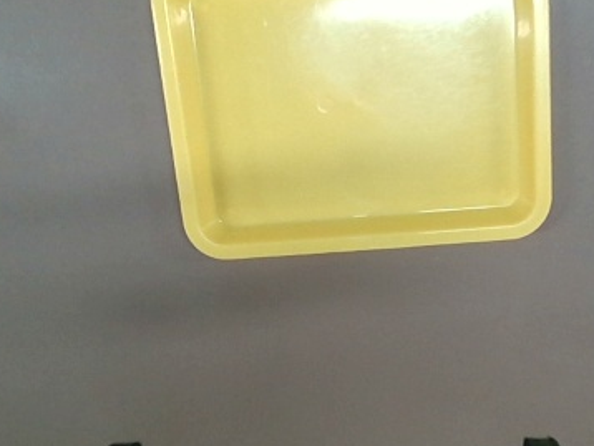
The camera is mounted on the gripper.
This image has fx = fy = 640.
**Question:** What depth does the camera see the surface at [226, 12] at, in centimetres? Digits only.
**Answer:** 57.2

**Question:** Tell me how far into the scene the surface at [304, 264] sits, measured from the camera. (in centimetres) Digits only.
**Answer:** 61.9

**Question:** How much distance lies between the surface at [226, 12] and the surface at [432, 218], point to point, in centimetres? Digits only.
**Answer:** 26.0

